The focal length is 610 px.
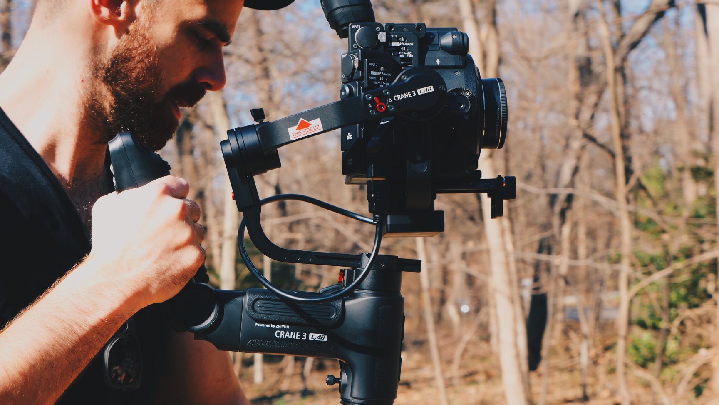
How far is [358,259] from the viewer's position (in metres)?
1.41

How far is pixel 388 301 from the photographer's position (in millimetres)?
1353

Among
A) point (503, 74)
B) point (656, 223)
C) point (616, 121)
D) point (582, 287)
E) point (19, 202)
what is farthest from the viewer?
point (582, 287)

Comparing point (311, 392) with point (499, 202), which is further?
point (311, 392)

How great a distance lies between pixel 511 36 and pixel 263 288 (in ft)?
31.5

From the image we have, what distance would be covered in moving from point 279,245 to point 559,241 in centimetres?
505

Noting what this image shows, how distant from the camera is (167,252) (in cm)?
112

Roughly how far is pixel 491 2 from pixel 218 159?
4.81 metres

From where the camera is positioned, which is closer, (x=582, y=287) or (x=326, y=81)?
(x=326, y=81)

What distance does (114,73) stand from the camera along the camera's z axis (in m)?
1.46

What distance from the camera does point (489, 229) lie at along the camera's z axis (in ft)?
17.1

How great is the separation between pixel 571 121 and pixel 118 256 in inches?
303

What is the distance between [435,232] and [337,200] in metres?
10.2

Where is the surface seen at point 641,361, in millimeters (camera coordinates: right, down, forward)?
(3823, 2153, 8219)

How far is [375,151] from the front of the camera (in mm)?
1385

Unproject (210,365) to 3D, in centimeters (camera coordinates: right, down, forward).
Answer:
(-40, 44, 163)

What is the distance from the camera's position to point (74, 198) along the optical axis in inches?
58.4

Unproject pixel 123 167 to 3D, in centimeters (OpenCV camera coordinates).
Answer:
(-46, -7, 119)

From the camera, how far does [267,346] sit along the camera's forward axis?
4.31 feet

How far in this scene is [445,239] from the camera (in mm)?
11000

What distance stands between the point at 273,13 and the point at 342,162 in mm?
8335

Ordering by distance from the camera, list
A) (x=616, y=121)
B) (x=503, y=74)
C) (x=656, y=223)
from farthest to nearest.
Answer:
(x=503, y=74) > (x=656, y=223) > (x=616, y=121)

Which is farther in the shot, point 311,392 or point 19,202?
point 311,392
